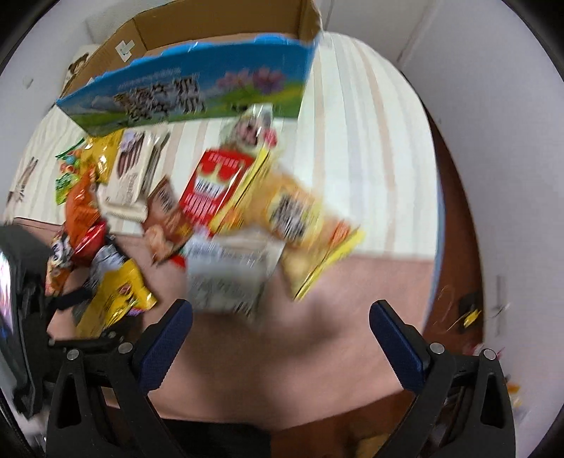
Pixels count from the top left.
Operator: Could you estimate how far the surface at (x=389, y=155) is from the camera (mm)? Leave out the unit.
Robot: 220
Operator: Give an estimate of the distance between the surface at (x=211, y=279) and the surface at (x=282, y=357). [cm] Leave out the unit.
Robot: 10.5
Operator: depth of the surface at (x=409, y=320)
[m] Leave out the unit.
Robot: 0.204
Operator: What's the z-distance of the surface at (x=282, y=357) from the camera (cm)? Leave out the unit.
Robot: 19.7
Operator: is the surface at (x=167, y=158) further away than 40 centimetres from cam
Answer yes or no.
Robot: no
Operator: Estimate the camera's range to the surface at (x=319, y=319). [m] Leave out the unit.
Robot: 0.205
